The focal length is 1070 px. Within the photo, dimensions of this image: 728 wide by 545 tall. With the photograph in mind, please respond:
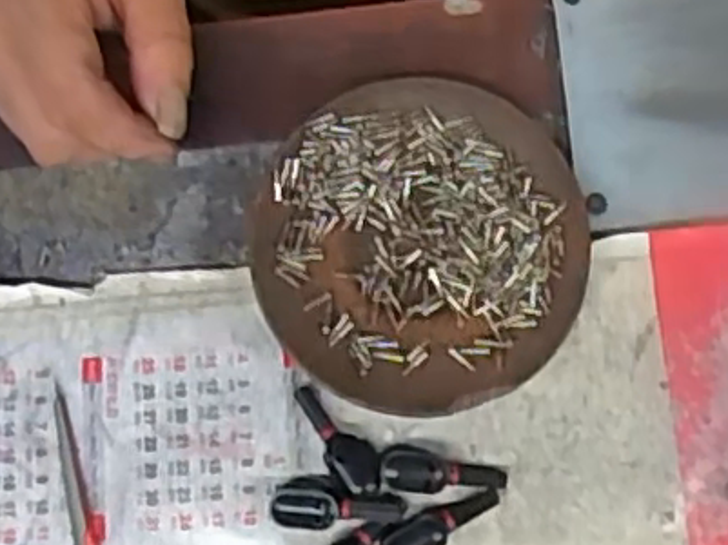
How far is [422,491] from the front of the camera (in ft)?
1.205

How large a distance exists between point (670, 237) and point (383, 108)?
0.113 metres

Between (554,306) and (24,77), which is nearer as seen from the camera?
(24,77)

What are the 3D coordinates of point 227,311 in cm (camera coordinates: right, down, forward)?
(-4.9, 1.4, 38.6)

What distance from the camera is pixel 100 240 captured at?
39.2cm

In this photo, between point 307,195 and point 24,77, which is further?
point 307,195

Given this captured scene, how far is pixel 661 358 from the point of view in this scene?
1.248ft

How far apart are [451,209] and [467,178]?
13 mm

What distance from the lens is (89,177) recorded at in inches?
15.60

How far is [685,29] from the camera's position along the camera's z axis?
392mm

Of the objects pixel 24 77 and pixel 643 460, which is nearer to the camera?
pixel 24 77

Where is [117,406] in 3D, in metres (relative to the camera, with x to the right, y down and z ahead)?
(-0.087, 0.046, 0.381)

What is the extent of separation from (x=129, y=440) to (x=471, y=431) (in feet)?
0.390

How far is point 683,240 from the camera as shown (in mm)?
386

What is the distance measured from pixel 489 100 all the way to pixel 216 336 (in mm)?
130

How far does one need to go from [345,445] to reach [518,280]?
0.269ft

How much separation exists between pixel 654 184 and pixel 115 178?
197 millimetres

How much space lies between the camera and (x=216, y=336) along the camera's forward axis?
1.261 feet

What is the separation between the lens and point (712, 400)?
37.9 cm

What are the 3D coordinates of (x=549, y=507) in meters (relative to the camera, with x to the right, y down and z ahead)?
(0.063, 0.079, 0.374)

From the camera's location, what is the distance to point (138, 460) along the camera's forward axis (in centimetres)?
37.8
